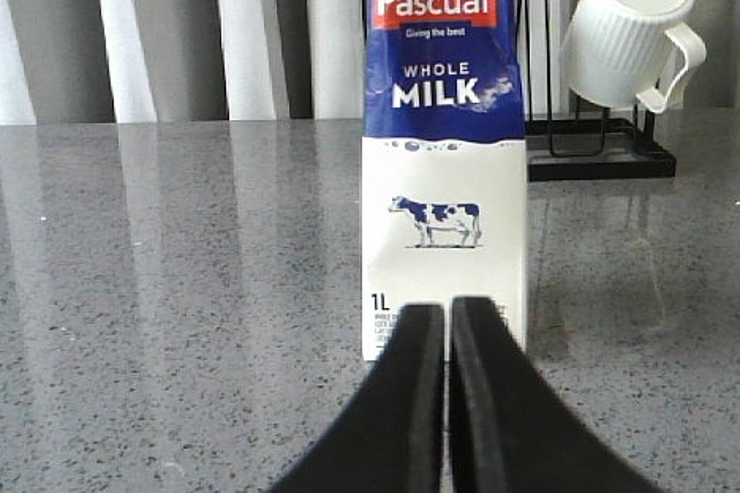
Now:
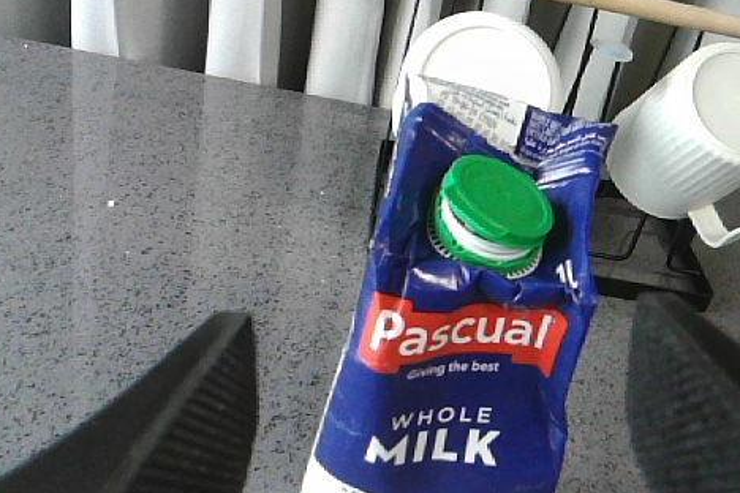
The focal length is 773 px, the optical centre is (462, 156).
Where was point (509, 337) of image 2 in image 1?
[466, 8]
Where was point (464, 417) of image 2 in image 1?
[451, 71]
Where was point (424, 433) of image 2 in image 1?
[428, 83]
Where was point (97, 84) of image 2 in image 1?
[144, 136]
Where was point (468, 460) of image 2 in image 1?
[462, 102]
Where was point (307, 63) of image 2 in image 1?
[312, 95]
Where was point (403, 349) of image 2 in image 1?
[399, 11]
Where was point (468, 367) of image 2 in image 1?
[445, 32]
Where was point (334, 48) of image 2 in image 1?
[330, 73]
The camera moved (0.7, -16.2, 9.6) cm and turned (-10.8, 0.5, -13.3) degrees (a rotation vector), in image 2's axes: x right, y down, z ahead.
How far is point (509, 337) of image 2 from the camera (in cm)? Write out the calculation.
Same point in image 1: (466, 8)
Lens distortion: small
With the camera's turn undone = (466, 8) rotated by (10.8, -0.5, 13.3) degrees = (513, -145)
Shift in y = -145 - 337 = -482 px
Pixels from centre = -145 - 156 = -301 px
Depth = (focal length * move down - pixels from centre * move ahead) / shift = (773 * (-16.2) - (-301) * 9.6) / (-482) = (-12522.6 - (-2889.6)) / (-482) = -9633 / (-482) = 20.0 cm
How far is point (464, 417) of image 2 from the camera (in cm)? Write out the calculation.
Same point in image 1: (451, 71)
Lens distortion: small
With the camera's turn undone = (451, 71) rotated by (10.8, -0.5, 13.3) degrees = (482, -81)
Shift in y = -81 - 417 = -498 px
Pixels from centre = -81 - 156 = -237 px
Depth = (focal length * move down - pixels from centre * move ahead) / shift = (773 * (-16.2) - (-237) * 9.6) / (-498) = (-12522.6 - (-2275.2)) / (-498) = -10247.4 / (-498) = 20.6 cm
